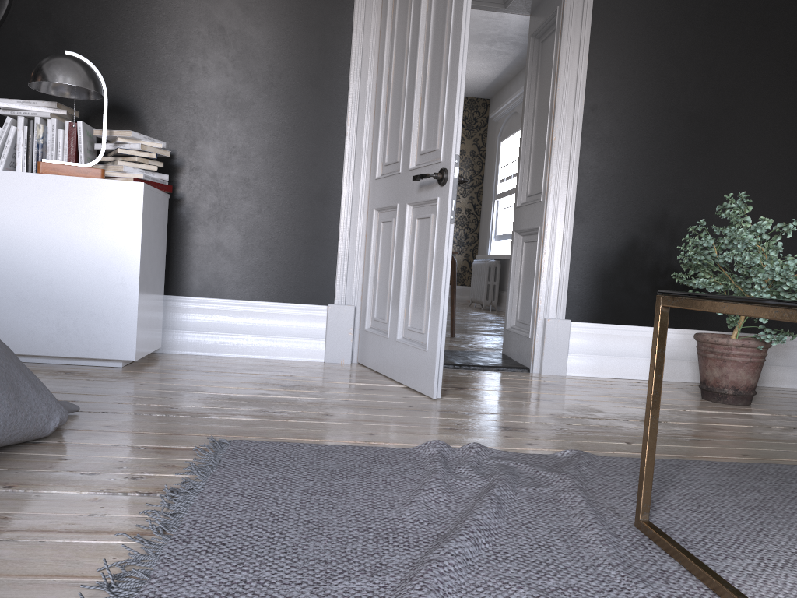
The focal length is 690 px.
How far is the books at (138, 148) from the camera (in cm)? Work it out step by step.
Edge pixels: (94, 146), (170, 152)
Actual span: about 39.7 cm
Apparent span = sqrt((170 - 94)^2 + (152 - 146)^2) = 76 px
Depth = focal length * actual span / apparent span = 690 * 39.7 / 76 = 360.4 cm
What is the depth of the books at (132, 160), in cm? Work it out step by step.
Edge pixels: (102, 157), (162, 163)
Actual span: about 31.4 cm
Apparent span = sqrt((162 - 102)^2 + (163 - 157)^2) = 60 px
Depth = focal length * actual span / apparent span = 690 * 31.4 / 60 = 361.1 cm
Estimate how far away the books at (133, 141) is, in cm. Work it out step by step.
Edge pixels: (107, 139), (165, 145)
Actual span: about 30.8 cm
Apparent span = sqrt((165 - 107)^2 + (145 - 139)^2) = 58 px
Depth = focal length * actual span / apparent span = 690 * 30.8 / 58 = 366.4 cm
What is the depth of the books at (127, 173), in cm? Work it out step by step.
Edge pixels: (94, 167), (168, 175)
Actual span: about 38.6 cm
Apparent span = sqrt((168 - 94)^2 + (175 - 167)^2) = 74 px
Depth = focal length * actual span / apparent span = 690 * 38.6 / 74 = 359.9 cm
